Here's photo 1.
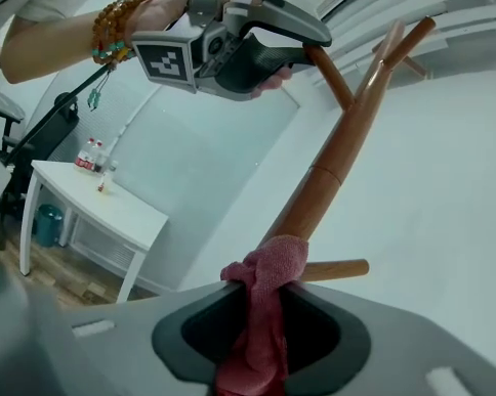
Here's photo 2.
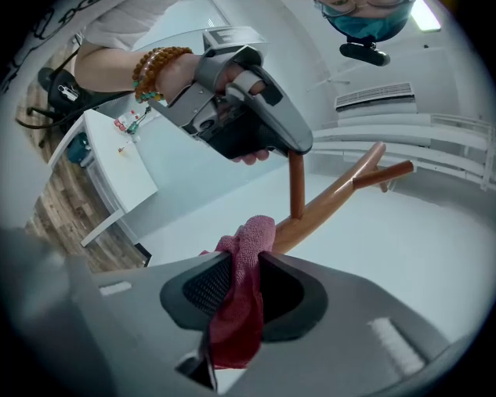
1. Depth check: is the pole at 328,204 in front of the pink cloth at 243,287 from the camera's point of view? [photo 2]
No.
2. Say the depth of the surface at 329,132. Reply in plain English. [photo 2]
From the lens, the surface at 329,132 is about 1.14 metres away.
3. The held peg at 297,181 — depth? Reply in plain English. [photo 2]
Along the camera's viewing axis, the held peg at 297,181 is 0.13 metres out.
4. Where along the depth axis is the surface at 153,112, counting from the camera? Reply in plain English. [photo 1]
The surface at 153,112 has a depth from the camera of 1.10 metres.
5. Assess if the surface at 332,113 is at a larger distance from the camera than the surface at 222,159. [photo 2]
Yes.
